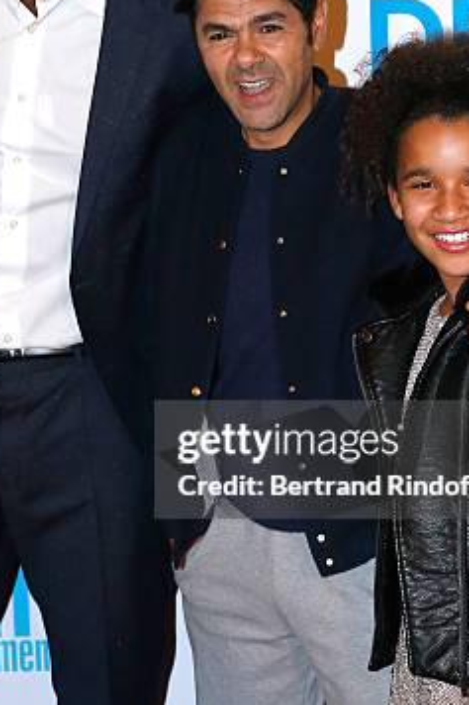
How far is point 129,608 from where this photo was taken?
2360mm

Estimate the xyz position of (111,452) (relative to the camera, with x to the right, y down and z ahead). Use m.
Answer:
(-0.19, 0.15, 2.32)

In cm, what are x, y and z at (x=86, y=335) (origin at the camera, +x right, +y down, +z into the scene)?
(-23, -3, 229)

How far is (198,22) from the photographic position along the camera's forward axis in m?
2.16

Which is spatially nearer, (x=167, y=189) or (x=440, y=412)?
(x=440, y=412)

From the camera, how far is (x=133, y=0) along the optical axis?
2.29 m

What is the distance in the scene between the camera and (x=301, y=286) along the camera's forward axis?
2162 mm

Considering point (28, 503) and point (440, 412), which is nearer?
point (440, 412)

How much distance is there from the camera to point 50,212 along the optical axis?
228cm

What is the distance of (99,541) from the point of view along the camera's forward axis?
7.64 feet

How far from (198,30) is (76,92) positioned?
0.24 metres

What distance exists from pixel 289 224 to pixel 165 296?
0.75ft

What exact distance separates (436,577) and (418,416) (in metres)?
0.20

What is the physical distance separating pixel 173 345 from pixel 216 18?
1.60 feet

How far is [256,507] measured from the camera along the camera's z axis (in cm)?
221

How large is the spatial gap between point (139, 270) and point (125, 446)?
0.91 feet

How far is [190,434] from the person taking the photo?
226cm

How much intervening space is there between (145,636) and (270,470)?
380mm

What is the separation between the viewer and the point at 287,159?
2.19 m

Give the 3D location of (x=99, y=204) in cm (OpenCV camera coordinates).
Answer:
(-20, -22, 226)

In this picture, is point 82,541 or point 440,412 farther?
point 82,541
